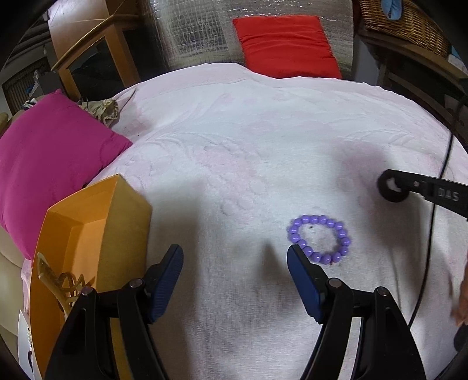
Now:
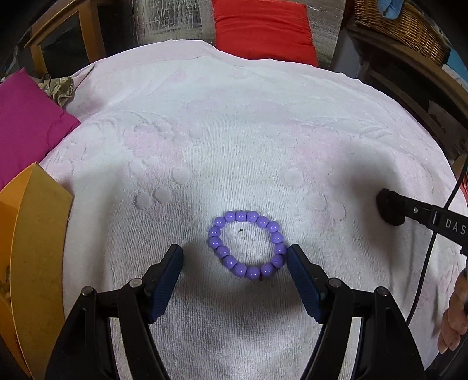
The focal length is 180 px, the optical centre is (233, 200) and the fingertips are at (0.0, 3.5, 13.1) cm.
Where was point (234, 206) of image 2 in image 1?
[304, 209]
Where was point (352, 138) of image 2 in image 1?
[383, 147]
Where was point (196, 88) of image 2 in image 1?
[246, 110]
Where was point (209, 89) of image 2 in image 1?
[260, 112]
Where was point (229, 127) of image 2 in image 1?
[290, 146]
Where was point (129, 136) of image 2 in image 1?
[200, 155]
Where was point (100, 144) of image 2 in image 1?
[168, 162]
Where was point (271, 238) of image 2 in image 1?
[337, 234]
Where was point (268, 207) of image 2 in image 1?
[329, 208]
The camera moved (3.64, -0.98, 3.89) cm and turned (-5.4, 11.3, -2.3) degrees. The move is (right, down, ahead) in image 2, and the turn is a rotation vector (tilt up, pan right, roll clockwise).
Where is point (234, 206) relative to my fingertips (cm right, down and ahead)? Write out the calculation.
Match in image 1: (304, 209)
Lens distortion: too large to triangulate
Estimated depth ≈ 13.8 cm
Right of the camera = (x − centre x) × depth ÷ focal length = (234 − 233) × 13.8 ÷ 180 = 0.1 cm
Down from the camera = (y − centre y) × depth ÷ focal length = (206 − 200) × 13.8 ÷ 180 = 0.5 cm
From the fingertips = (right, down, depth) − fingertips = (0.1, 0.5, 13.8) − (0.0, 3.5, 13.1) = (0.1, -3.0, 0.7) cm
Between the fingers? no
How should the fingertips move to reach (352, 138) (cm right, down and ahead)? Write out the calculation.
Match in image 1: (383, 147)
Lens distortion: too large to triangulate
Estimated depth ≈ 16.9 cm
Right of the camera ≈ 14.0 cm
Down from the camera ≈ -7.4 cm
From the fingertips = (right, down, depth) − fingertips = (14.0, -7.4, 16.9) − (0.0, 3.5, 13.1) = (14.0, -10.9, 3.8) cm
Between the fingers? no
